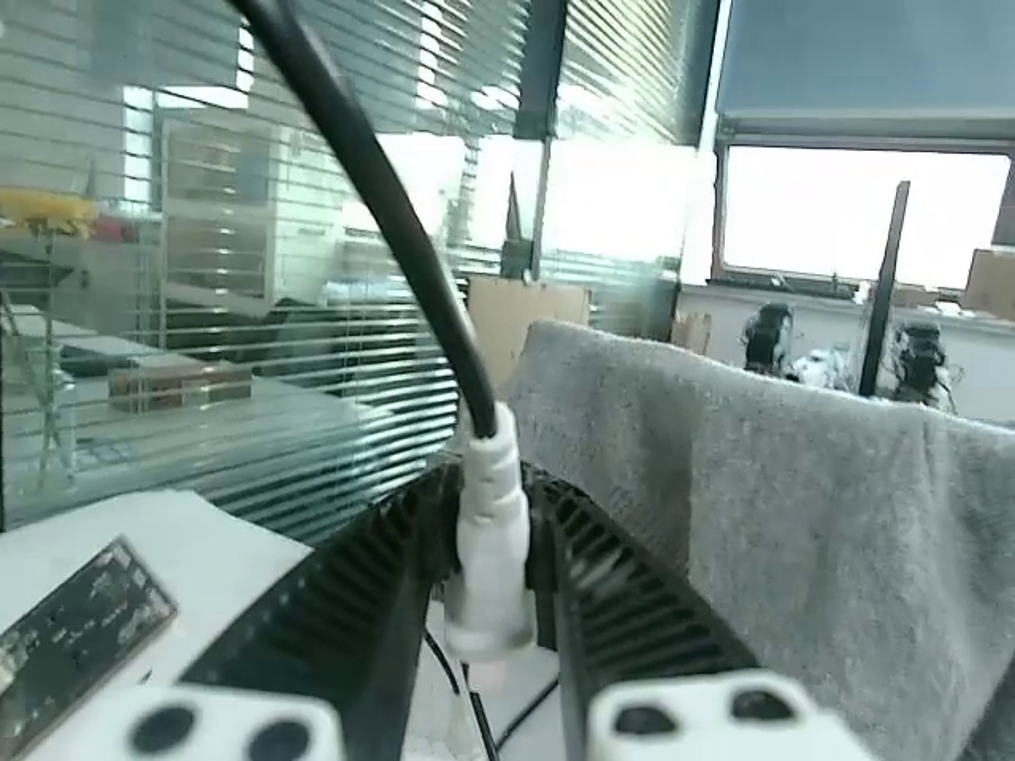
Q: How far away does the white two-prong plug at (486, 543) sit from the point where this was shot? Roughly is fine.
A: Somewhere near 5 inches.
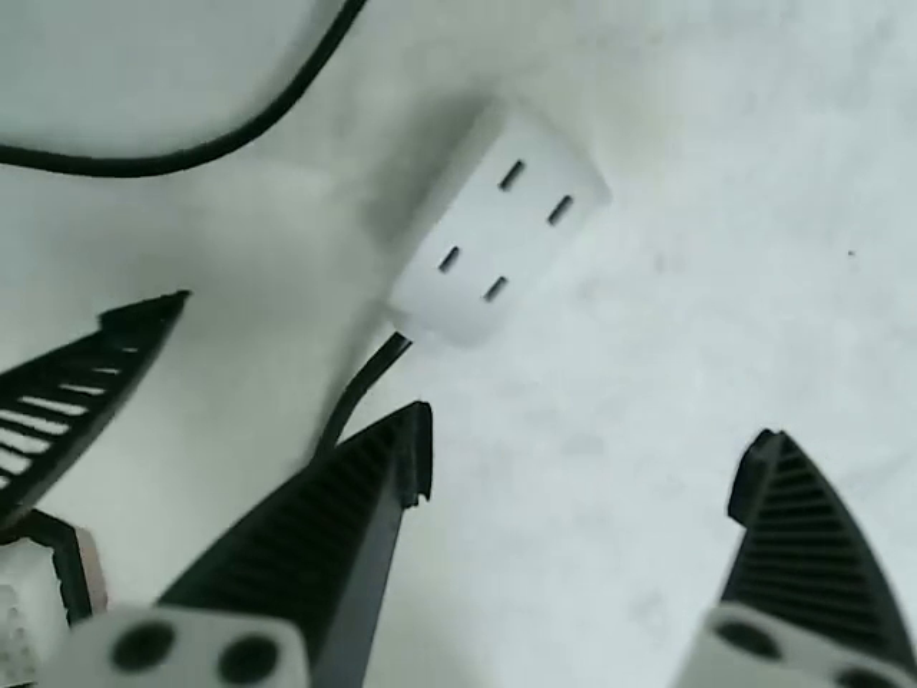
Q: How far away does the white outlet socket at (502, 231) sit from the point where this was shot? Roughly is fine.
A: Somewhere near 6 inches.
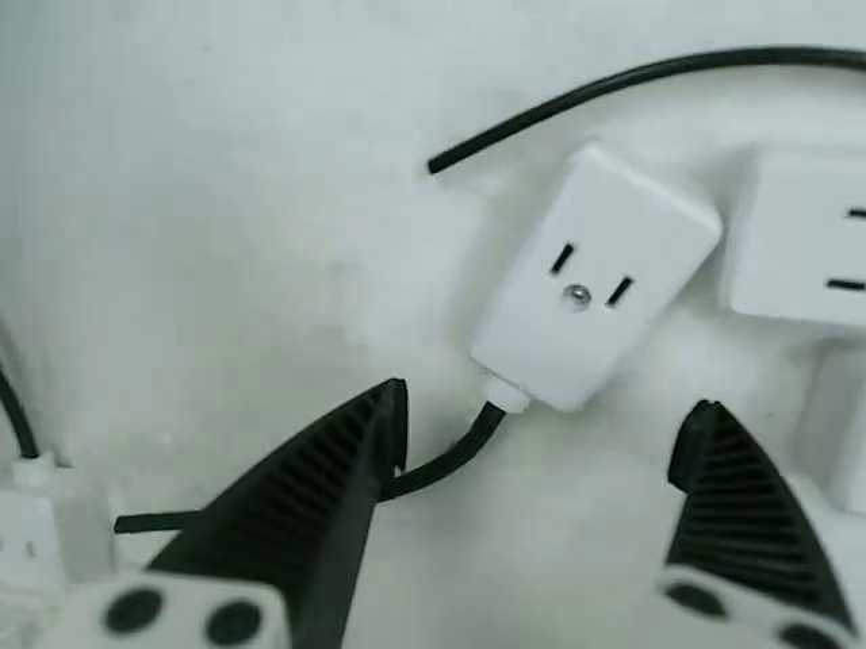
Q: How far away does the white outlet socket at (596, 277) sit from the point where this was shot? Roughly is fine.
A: Somewhere near 5 inches.
